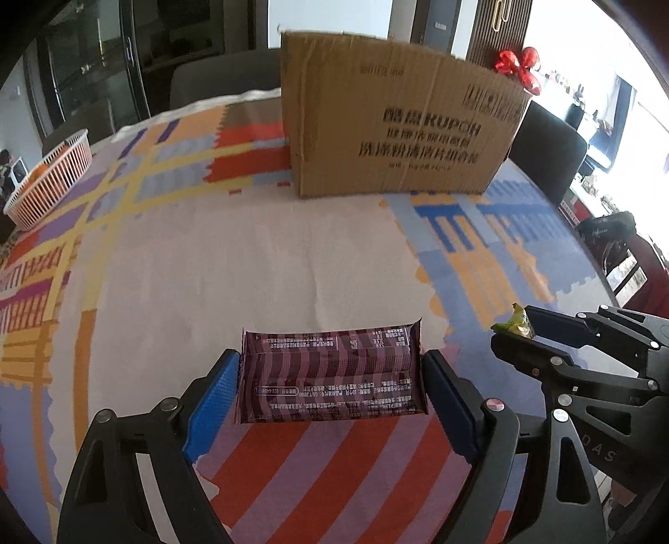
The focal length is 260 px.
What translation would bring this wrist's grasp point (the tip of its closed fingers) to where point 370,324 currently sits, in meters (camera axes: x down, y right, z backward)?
(-0.008, 0.026, -0.039)

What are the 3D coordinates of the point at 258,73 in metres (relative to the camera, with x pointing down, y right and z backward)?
(-0.577, -0.201, -0.506)

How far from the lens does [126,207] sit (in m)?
0.226

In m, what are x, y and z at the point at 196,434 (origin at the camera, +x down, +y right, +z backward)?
(0.047, -0.043, -0.063)

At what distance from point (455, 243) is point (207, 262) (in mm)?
218

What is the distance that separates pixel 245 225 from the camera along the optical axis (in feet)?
0.697

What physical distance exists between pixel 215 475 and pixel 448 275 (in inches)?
8.75

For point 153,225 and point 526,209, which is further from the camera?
point 526,209

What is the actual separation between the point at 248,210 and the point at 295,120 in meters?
0.093

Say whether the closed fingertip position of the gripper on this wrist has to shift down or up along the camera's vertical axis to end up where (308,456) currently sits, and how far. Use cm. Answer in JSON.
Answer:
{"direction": "down", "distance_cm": 6.2}

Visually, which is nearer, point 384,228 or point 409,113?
point 409,113

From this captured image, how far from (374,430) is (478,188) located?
28.3 cm

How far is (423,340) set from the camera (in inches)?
6.50

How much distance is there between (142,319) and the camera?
0.157 metres

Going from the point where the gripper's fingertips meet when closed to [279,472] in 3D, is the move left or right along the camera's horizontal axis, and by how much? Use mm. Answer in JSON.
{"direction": "left", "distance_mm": 29}

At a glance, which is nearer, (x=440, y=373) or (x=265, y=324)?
(x=440, y=373)

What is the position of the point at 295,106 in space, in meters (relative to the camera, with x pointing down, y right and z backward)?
(-0.137, -0.028, -0.163)

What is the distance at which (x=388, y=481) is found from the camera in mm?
114

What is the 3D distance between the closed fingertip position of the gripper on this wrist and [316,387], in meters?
0.028

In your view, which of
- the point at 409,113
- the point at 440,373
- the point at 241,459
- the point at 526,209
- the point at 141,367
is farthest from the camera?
the point at 526,209

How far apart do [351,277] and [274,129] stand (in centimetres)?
28.5

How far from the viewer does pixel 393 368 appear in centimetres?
10.8

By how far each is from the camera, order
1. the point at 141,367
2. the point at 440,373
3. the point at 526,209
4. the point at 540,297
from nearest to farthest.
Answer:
1. the point at 440,373
2. the point at 141,367
3. the point at 540,297
4. the point at 526,209

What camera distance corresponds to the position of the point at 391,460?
0.401 feet

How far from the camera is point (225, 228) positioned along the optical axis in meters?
0.209

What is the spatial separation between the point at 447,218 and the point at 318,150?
143 mm

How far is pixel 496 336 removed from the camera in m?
0.128
